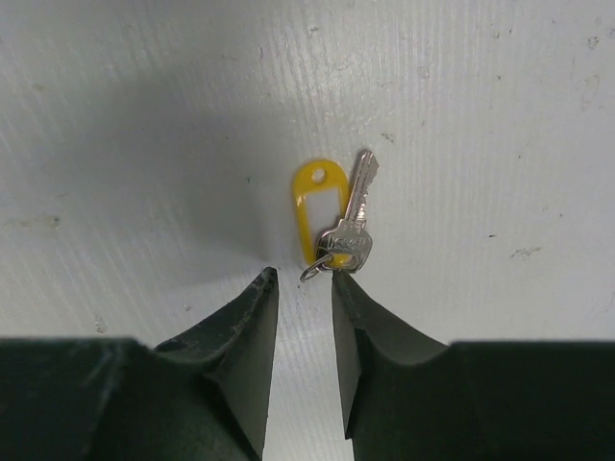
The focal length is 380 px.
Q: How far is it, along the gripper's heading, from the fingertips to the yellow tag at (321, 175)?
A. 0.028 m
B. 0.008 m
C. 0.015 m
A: A
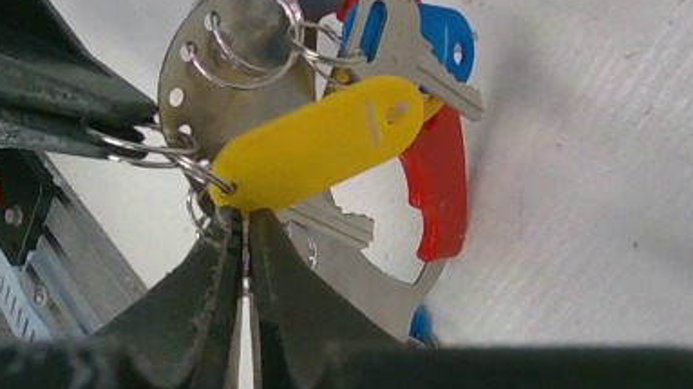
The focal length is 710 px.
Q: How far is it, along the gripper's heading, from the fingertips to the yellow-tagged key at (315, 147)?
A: 0.009 m.
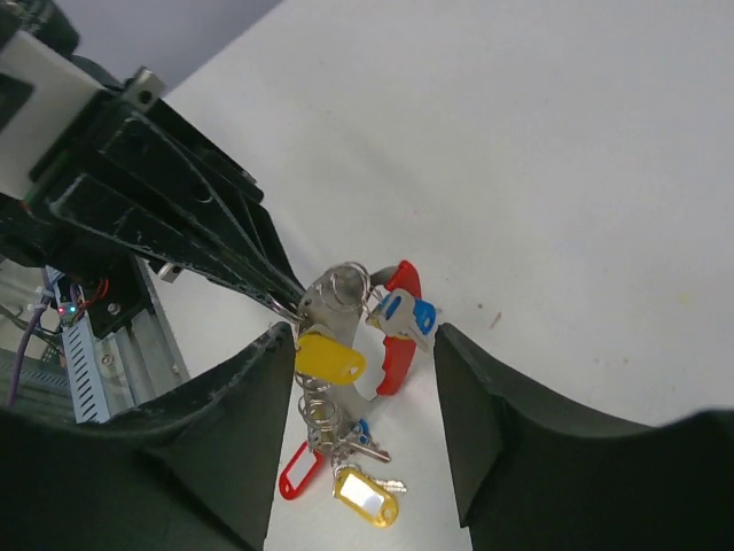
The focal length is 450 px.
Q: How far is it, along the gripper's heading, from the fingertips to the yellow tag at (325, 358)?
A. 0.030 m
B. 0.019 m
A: A
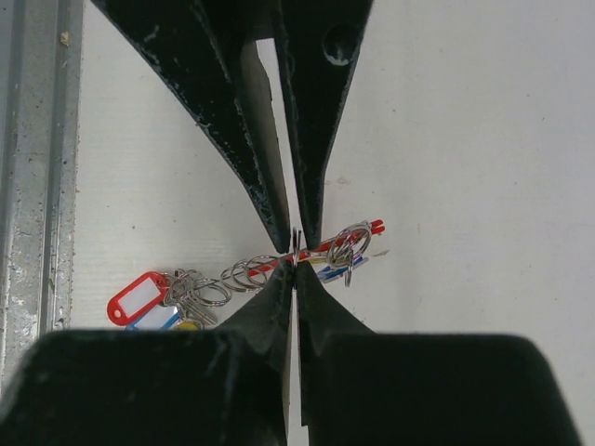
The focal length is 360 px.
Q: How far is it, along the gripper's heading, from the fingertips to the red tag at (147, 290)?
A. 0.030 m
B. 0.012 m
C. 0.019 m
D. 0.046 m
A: D
